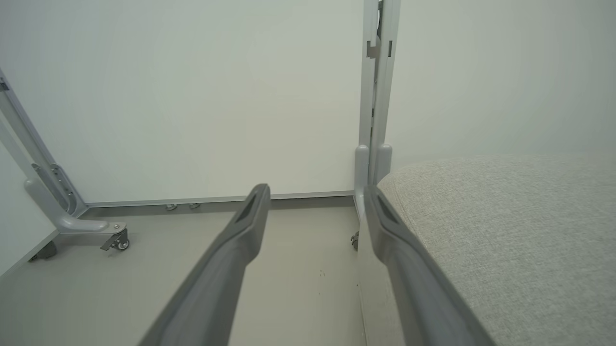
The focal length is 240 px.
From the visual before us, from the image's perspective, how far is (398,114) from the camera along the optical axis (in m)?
0.631

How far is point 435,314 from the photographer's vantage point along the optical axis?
56mm

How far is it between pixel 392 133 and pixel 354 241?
31.5 cm

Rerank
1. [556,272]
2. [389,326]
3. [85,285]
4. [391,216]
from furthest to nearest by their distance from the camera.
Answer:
[85,285] > [389,326] > [556,272] > [391,216]

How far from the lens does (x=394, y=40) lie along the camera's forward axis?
0.545 metres

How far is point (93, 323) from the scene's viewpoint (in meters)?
0.522

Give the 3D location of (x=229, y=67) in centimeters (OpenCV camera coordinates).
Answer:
(-19.1, -26.1, 57.7)

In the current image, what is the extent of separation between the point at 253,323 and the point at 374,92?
2.034 ft

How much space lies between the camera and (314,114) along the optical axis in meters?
0.636

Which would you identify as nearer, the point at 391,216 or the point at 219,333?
the point at 219,333

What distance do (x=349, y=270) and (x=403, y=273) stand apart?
1.875 ft

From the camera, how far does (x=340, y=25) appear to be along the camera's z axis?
0.534 m

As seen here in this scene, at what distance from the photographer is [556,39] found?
0.519m

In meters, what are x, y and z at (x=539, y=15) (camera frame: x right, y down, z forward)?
(0.528, -0.359, 0.498)

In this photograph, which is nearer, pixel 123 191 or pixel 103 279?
pixel 103 279

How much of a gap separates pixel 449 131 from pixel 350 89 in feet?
0.999

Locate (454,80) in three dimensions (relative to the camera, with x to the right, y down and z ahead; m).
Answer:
(0.369, -0.232, 0.582)

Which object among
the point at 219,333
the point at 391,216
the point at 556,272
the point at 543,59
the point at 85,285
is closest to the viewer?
the point at 219,333

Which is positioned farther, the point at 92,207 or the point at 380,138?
the point at 92,207

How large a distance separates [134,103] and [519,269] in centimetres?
81.6

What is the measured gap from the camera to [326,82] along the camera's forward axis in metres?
0.595

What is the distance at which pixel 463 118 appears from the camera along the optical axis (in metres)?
0.628

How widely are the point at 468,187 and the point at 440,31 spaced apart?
1.445 feet
